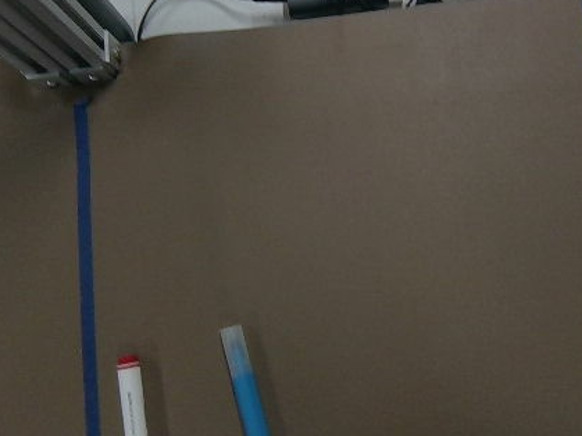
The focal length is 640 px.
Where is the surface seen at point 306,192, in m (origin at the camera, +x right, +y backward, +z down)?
(0.012, -0.477, -0.019)

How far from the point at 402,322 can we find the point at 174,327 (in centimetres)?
16.4

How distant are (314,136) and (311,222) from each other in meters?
0.066

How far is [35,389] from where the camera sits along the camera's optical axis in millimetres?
480

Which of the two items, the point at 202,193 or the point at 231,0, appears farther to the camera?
the point at 231,0

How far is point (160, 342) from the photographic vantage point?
47.4 centimetres

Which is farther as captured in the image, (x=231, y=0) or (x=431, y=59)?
(x=231, y=0)

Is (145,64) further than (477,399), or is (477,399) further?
(145,64)

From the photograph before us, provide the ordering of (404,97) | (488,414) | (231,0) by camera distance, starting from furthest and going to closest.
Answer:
(231,0), (404,97), (488,414)

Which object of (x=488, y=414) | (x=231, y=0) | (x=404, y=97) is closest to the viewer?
(x=488, y=414)

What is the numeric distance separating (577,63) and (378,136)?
0.161 m

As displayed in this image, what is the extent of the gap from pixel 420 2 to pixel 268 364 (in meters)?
0.342

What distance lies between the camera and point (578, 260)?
44.9cm

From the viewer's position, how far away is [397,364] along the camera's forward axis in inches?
17.87

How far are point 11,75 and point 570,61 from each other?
43.4 centimetres

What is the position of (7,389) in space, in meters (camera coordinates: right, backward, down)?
(-0.203, -0.482, 0.123)

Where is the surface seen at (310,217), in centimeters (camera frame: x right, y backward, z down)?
(1.5, -47.4, -0.1)

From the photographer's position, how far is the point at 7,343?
486 mm

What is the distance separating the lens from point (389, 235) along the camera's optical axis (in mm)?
466

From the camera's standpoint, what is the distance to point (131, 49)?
0.504 metres

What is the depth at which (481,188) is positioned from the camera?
0.463 metres

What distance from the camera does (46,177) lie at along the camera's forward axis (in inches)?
19.70

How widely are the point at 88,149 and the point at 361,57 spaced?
0.729 ft
